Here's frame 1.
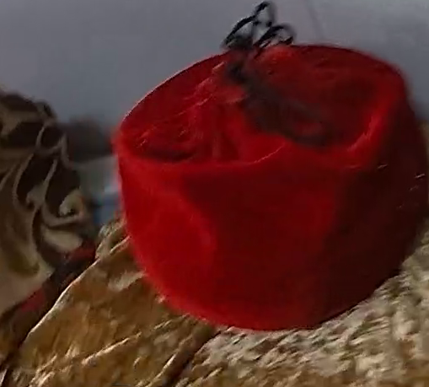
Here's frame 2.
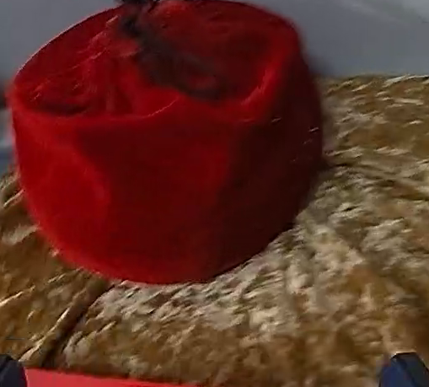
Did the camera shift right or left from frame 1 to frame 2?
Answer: right
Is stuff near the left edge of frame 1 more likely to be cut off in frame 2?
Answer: yes
